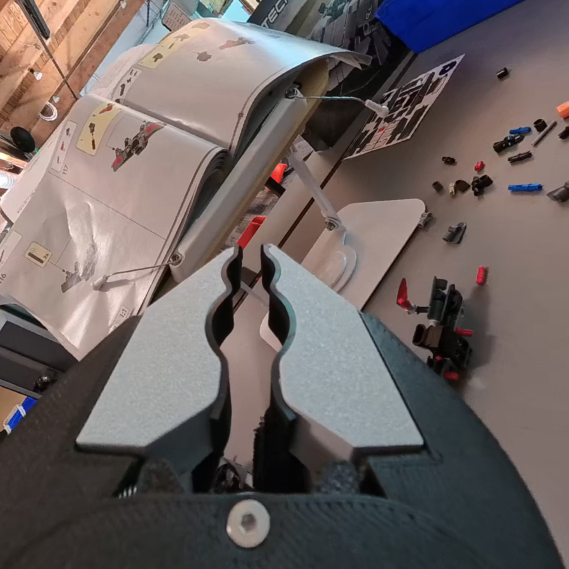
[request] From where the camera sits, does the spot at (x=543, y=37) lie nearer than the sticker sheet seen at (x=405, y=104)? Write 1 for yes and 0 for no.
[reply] 1
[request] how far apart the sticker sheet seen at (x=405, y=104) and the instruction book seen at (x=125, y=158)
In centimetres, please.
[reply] Somewhere around 44.4 centimetres.
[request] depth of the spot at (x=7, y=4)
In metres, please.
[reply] Roughly 3.300 metres from the viewpoint.
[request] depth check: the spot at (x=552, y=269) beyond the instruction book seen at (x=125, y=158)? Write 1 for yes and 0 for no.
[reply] 0
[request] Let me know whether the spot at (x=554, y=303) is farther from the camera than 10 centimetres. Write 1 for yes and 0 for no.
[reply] 1
